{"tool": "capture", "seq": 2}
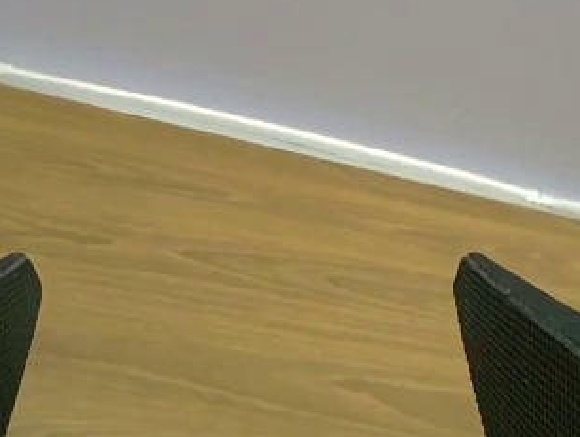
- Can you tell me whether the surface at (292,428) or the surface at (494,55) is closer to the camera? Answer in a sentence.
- Of the two, the surface at (292,428) and the surface at (494,55), the one nearest the camera is the surface at (292,428).
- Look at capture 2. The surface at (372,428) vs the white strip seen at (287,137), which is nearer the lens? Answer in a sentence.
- Comparing the surface at (372,428) with the white strip seen at (287,137), the nearer to the camera is the surface at (372,428).
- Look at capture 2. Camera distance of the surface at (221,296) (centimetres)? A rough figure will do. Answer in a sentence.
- The surface at (221,296) sits 57 centimeters from the camera.
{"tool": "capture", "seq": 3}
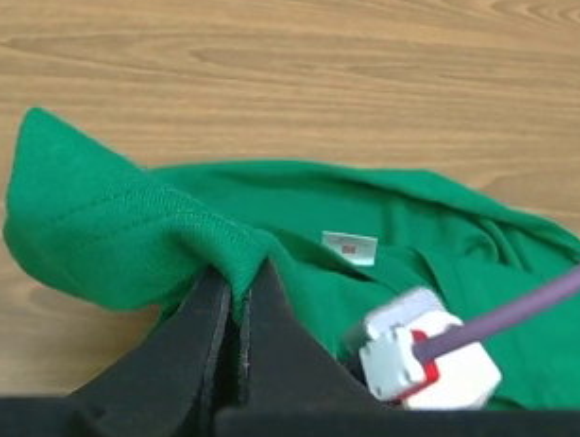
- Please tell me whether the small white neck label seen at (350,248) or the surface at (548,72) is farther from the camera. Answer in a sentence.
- Given the small white neck label seen at (350,248) and the surface at (548,72), the farther one from the lens is the surface at (548,72).
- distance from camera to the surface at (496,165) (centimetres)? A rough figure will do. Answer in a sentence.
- From the viewpoint of this photo, the surface at (496,165) is 53 centimeters away.
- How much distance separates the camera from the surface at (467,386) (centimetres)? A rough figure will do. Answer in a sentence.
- The surface at (467,386) appears at a camera distance of 26 centimeters.
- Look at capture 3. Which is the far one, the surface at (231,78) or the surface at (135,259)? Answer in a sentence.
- Given the surface at (231,78) and the surface at (135,259), the farther one from the lens is the surface at (231,78).
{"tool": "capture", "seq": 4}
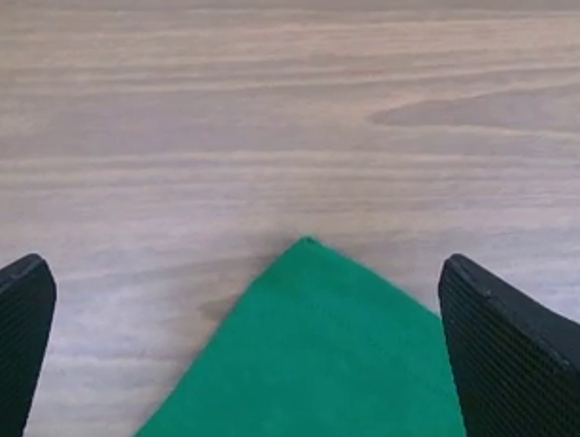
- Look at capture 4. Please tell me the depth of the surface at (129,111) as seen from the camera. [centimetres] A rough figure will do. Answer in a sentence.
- The surface at (129,111) is at a depth of 26 centimeters.
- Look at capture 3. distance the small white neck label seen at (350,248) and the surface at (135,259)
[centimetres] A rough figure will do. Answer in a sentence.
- The 3D distance between the small white neck label seen at (350,248) and the surface at (135,259) comes to 31 centimeters.
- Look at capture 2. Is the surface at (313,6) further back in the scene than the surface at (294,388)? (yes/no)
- Yes.
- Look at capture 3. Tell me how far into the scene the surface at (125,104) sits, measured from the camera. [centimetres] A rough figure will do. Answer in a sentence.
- The surface at (125,104) is at a depth of 46 centimeters.
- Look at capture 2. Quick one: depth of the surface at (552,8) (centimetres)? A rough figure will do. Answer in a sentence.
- The picture puts the surface at (552,8) at a depth of 61 centimeters.
